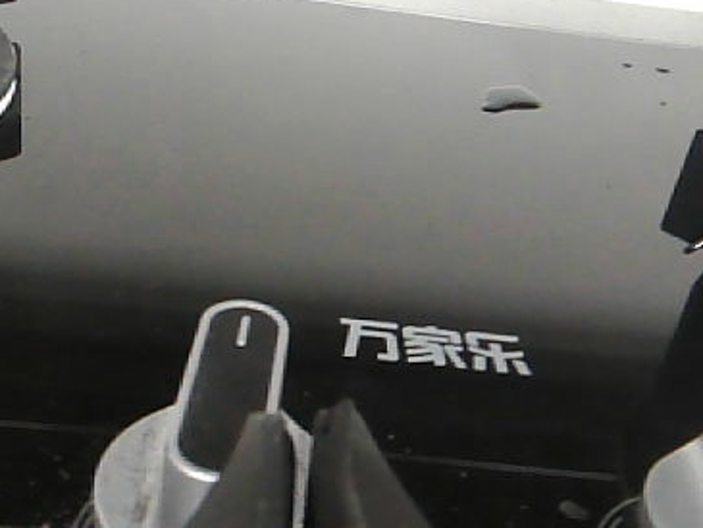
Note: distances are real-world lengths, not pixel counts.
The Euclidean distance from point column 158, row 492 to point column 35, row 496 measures 34 millimeters.
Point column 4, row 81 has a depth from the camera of 314 millimeters.
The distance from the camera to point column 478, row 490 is 200 millimeters.
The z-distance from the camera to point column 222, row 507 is 89 millimeters.
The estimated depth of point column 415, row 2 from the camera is 502 millimeters.
